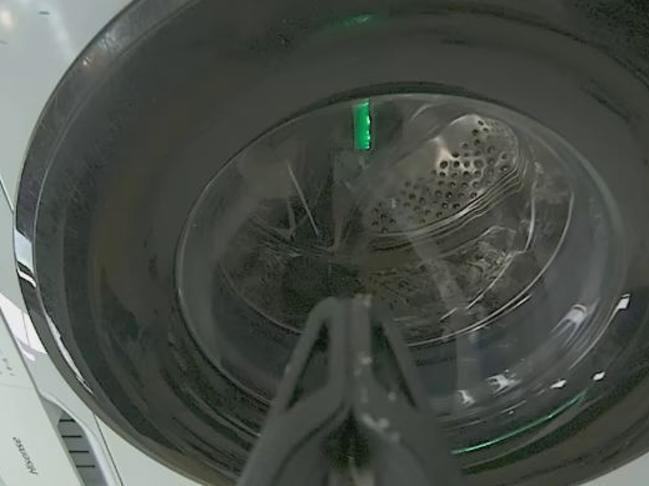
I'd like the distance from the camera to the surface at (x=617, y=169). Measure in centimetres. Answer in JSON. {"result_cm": 34.8}
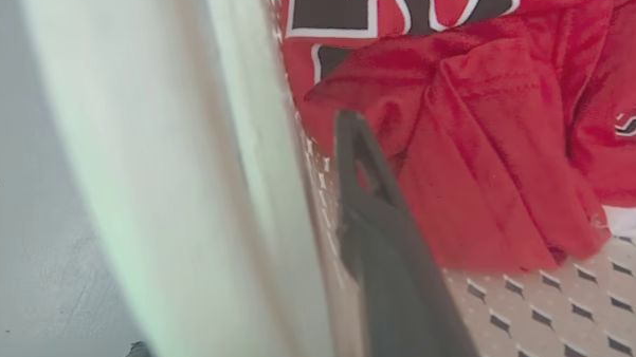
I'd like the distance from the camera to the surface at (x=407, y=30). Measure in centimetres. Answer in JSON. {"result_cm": 18.4}
